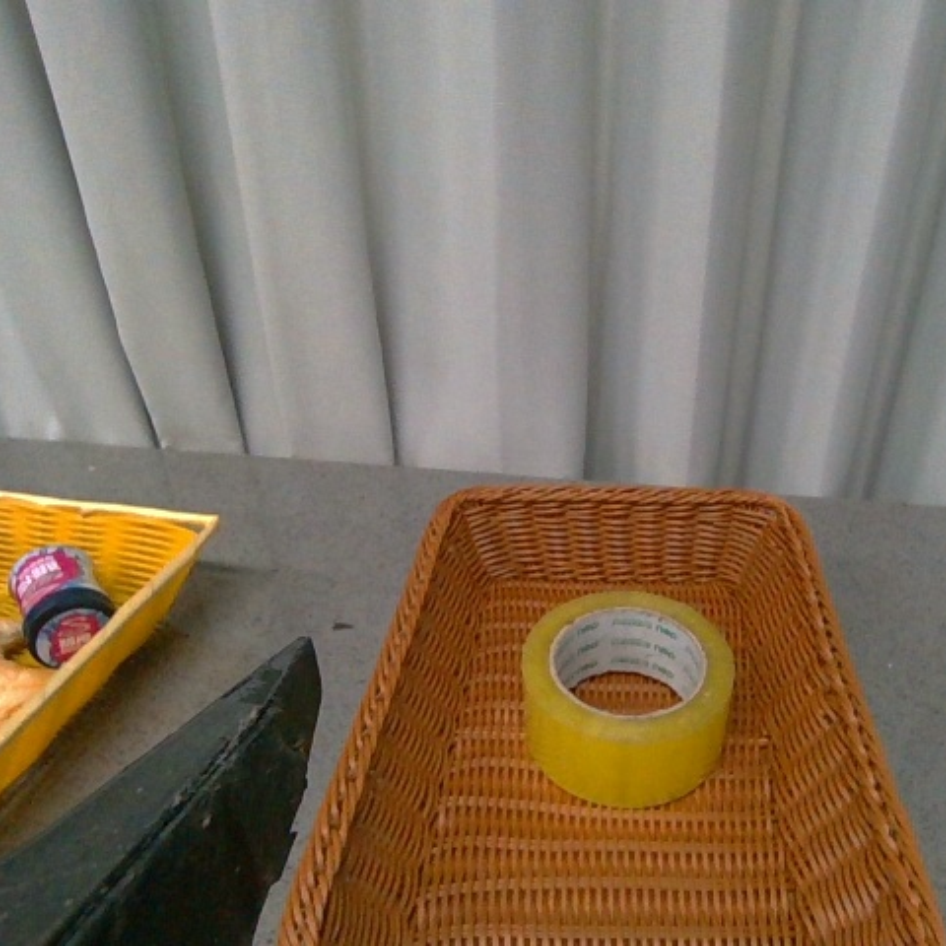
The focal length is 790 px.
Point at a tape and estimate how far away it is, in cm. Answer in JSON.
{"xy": [615, 759], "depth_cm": 37.5}
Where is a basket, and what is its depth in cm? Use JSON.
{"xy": [444, 838], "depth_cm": 37.8}
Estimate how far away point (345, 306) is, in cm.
63.4
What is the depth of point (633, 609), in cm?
44.5
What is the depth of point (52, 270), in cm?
64.2
